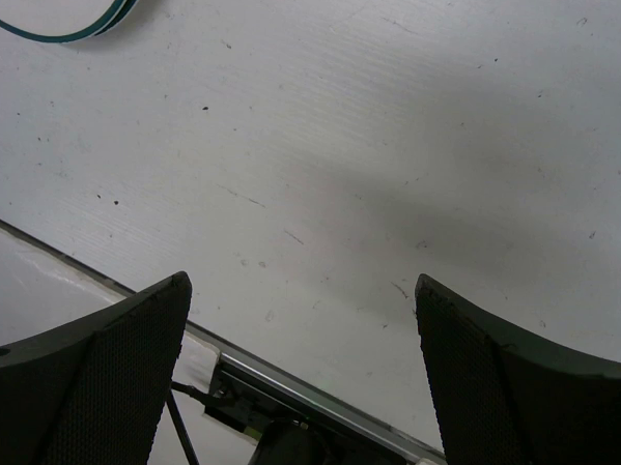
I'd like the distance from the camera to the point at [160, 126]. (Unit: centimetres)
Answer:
27.3 centimetres.
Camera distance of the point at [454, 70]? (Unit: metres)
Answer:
0.191 metres.
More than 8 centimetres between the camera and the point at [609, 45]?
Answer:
Yes.
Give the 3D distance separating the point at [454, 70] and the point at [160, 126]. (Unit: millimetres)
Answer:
188 millimetres.
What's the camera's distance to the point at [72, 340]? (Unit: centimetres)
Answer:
8.6 centimetres.
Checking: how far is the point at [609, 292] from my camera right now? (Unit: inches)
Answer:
8.6 inches.
